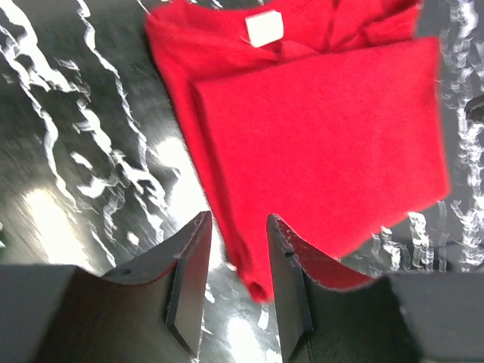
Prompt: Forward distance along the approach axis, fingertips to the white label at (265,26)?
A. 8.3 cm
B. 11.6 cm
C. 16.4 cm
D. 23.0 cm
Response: C.

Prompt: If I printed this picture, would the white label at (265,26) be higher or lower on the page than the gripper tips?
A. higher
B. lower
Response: A.

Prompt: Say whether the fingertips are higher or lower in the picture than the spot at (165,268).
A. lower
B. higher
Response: B.

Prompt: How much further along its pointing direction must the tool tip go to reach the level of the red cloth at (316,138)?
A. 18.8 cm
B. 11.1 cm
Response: B.

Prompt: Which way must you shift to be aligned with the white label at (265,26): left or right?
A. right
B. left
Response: A.

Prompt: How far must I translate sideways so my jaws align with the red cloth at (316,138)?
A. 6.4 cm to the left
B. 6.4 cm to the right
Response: B.

